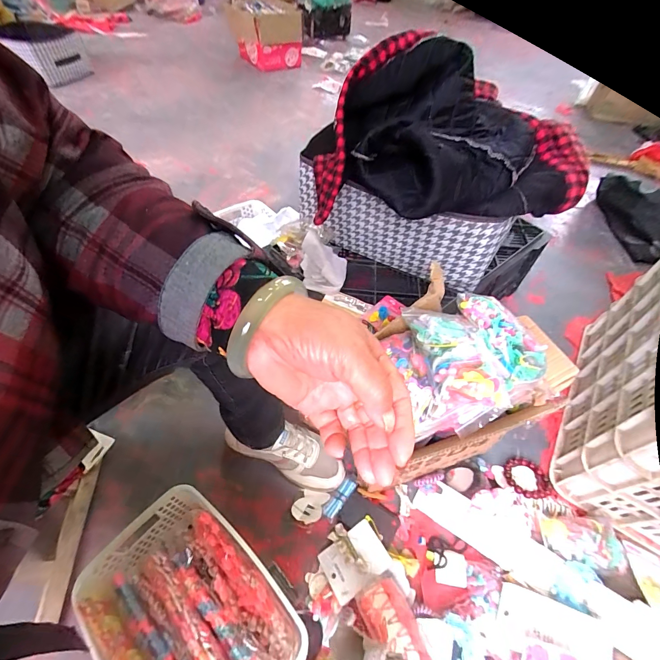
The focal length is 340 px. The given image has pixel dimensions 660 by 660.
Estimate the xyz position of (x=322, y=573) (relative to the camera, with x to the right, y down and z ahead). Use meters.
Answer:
(-0.012, 0.395, 0.546)

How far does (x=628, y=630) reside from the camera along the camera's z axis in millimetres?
479

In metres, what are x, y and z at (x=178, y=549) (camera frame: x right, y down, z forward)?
(-0.223, 0.323, 0.496)

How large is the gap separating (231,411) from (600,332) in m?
0.837

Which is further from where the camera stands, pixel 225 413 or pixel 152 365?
pixel 225 413

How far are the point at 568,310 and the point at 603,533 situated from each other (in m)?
0.581

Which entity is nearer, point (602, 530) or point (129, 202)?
point (129, 202)

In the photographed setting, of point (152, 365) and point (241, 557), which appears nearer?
point (152, 365)

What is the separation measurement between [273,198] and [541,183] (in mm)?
965

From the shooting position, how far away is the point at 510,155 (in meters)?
0.496

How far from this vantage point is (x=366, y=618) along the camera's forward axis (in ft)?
1.468

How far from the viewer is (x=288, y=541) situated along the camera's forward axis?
0.585 metres

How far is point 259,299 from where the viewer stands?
0.705 feet

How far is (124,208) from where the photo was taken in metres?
0.230

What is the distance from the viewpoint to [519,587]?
0.508 metres

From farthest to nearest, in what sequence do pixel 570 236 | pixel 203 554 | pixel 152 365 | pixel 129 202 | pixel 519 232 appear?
pixel 570 236, pixel 519 232, pixel 203 554, pixel 152 365, pixel 129 202

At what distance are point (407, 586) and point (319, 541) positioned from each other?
15.2 centimetres

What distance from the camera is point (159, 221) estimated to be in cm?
22.8

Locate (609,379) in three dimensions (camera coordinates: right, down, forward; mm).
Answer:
(524, 93, 632)

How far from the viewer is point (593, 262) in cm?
100.4

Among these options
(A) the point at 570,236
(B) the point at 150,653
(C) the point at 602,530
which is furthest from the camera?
(A) the point at 570,236

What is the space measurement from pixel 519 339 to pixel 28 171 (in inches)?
20.40

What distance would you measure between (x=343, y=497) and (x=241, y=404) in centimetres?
27.9
